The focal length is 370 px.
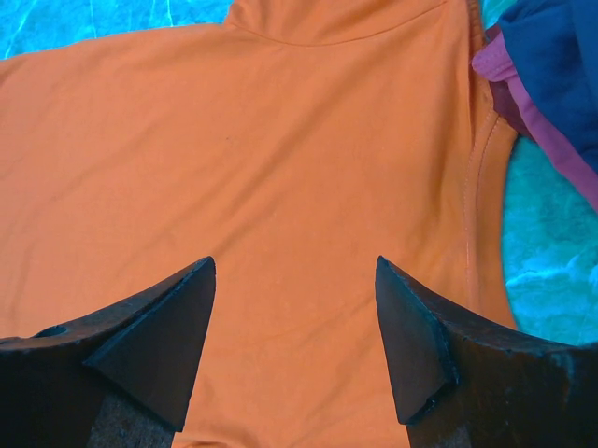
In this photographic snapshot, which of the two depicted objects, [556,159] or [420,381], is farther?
[556,159]

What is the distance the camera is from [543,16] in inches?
7.53

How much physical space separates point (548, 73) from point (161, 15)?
356mm

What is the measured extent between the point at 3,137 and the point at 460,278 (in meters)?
0.524

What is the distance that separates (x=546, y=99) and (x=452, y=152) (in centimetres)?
7.3

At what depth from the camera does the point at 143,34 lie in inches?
14.79

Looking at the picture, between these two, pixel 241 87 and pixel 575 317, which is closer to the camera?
pixel 575 317

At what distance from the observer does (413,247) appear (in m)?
0.289

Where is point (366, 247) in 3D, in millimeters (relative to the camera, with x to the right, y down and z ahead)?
(49, 21, 300)

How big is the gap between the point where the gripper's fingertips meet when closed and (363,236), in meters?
0.161

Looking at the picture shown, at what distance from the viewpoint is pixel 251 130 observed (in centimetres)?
33.5

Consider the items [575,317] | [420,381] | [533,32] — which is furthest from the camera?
[575,317]

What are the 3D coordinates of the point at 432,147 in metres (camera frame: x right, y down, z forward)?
(0.097, -0.058, 0.284)

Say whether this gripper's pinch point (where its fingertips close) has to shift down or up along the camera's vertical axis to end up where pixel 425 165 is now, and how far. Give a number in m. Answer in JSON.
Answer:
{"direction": "up", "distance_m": 0.062}

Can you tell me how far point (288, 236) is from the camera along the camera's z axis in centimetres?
32.1

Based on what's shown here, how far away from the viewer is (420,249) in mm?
287

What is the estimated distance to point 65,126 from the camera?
404 millimetres

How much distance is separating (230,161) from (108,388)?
11.22 inches

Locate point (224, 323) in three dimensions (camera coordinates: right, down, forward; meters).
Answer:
(-0.075, 0.093, 0.335)

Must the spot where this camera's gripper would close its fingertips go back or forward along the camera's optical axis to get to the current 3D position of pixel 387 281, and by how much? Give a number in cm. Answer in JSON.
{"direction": "back", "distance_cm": 2.2}

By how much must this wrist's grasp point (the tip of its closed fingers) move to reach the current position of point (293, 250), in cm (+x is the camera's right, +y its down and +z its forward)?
(-0.6, 0.6, 16.9)

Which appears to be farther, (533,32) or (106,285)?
(106,285)

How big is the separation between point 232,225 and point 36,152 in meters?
0.267

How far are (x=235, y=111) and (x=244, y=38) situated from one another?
0.221 feet

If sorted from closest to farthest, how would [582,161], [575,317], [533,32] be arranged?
1. [533,32]
2. [582,161]
3. [575,317]

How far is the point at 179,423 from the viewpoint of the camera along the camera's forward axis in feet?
0.363

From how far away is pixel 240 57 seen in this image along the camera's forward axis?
340 mm
